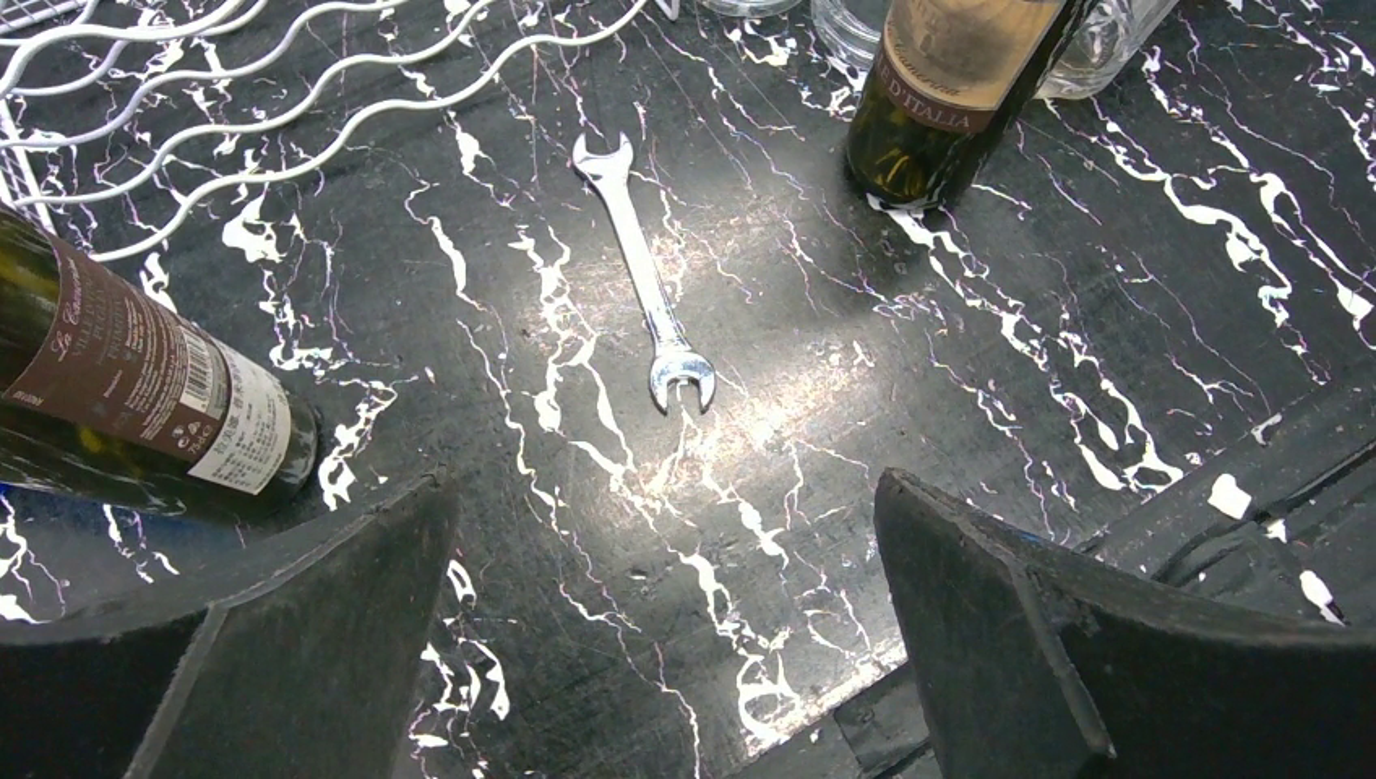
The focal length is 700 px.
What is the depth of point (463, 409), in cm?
34.7
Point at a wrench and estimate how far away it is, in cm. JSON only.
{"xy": [680, 365], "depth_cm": 35.1}
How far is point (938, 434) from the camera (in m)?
0.346
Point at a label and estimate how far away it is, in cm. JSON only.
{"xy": [958, 47], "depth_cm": 27.6}
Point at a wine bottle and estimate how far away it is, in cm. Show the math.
Location: (150, 426)
Edges: (58, 493), (173, 314)
Span in the image = sqrt((173 - 58)^2 + (493 - 314)^2) = 213 px
True span ≈ 6.9 cm
Distance from the camera = focal length * true span / span in the image = 700 * 6.9 / 213 = 22.7 cm
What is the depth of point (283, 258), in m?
0.372
